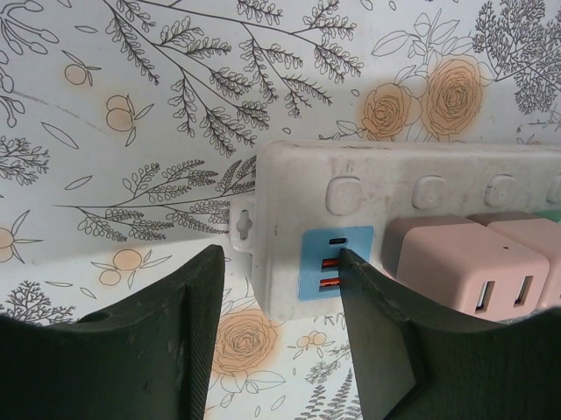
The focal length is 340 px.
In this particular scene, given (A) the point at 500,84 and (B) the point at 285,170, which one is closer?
(B) the point at 285,170

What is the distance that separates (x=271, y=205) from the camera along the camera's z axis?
0.432 feet

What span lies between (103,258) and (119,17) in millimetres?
95

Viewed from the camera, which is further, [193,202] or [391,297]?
[193,202]

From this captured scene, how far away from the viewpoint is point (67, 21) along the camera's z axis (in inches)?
4.58

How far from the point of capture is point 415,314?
75 millimetres

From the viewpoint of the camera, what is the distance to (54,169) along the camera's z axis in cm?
13.0

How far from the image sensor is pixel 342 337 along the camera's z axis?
8.33 inches

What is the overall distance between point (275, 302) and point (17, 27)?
13.5cm

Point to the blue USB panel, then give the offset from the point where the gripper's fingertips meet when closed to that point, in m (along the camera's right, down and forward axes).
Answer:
[320,249], offset (0.017, -0.002, -0.006)

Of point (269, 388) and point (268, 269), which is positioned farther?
point (269, 388)

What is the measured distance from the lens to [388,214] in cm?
14.8

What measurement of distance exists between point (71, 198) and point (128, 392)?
98 mm

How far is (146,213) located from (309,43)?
10.1 cm

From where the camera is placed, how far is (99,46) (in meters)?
0.122

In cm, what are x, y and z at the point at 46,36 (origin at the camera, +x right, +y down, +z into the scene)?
(-7.9, -6.0, 11.6)

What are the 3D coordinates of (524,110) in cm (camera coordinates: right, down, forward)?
(14.6, -5.9, 20.0)

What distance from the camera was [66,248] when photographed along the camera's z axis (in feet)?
0.462

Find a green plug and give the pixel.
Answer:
(552, 214)
